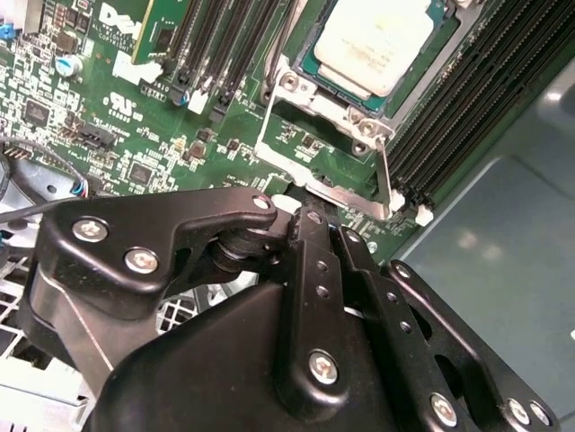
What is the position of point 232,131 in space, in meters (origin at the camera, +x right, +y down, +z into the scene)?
(-0.028, -0.044, 0.190)

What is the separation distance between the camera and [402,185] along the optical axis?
19.5 cm

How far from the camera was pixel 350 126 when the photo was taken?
0.182 metres

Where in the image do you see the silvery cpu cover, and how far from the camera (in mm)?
(302, 86), 172 mm

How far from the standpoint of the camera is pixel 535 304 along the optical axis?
0.139 metres

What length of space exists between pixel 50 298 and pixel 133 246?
0.018 meters

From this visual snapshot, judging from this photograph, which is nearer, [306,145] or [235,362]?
[235,362]

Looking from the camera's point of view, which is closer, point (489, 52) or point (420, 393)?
point (420, 393)

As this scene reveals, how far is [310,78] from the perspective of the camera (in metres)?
0.170

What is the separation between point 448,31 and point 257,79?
0.092 meters

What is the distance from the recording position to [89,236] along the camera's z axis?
0.069 meters

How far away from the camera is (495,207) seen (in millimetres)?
178

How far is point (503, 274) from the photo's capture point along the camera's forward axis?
15.8 cm

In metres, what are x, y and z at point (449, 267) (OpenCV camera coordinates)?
(0.087, 0.028, 0.189)

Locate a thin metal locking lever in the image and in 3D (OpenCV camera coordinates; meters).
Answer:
(384,176), at (0.051, -0.019, 0.184)

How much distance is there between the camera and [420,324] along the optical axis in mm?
106

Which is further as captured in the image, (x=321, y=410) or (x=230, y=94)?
(x=230, y=94)

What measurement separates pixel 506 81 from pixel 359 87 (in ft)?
0.239
